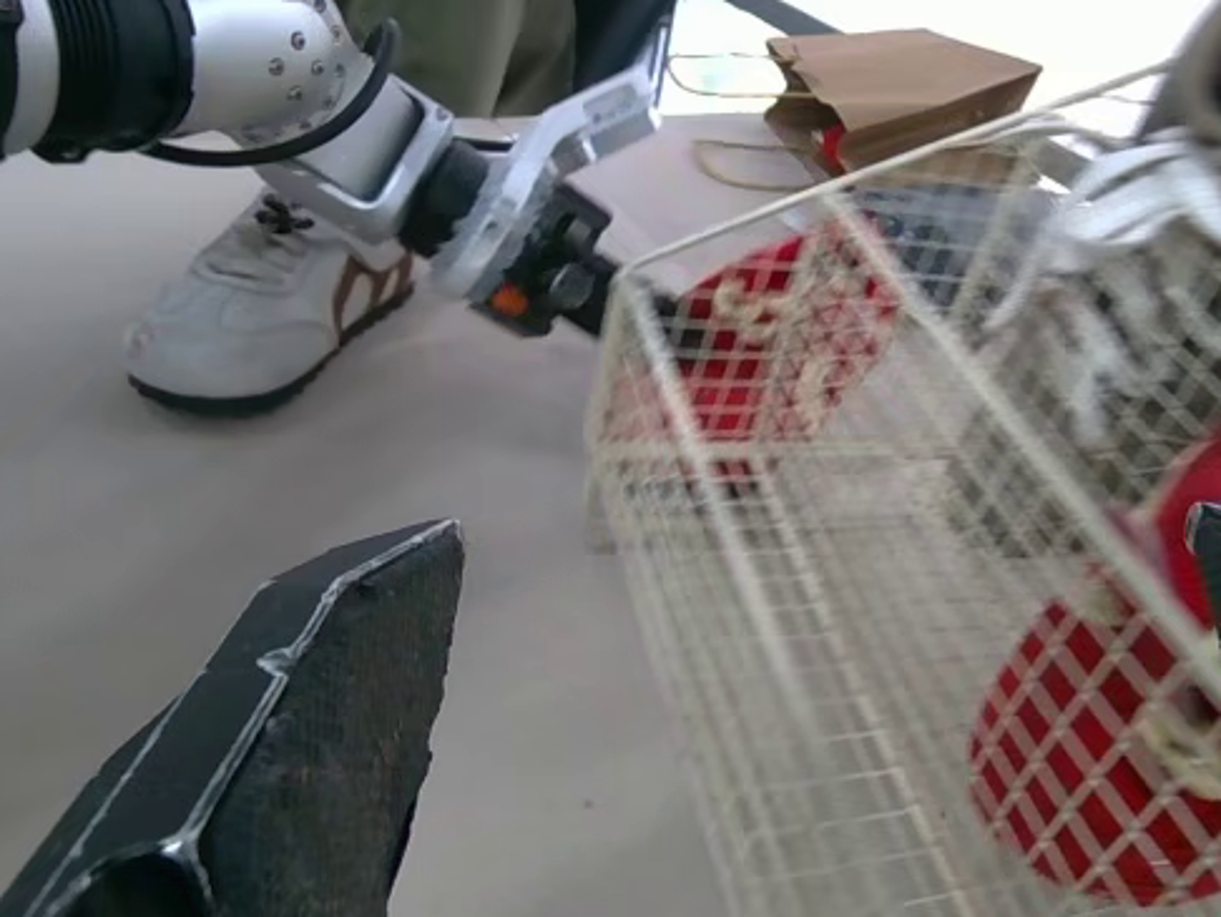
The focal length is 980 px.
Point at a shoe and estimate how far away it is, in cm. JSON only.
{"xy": [282, 290], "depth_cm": 40.9}
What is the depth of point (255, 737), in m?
0.062
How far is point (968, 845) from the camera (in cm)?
30.2
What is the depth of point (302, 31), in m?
0.326
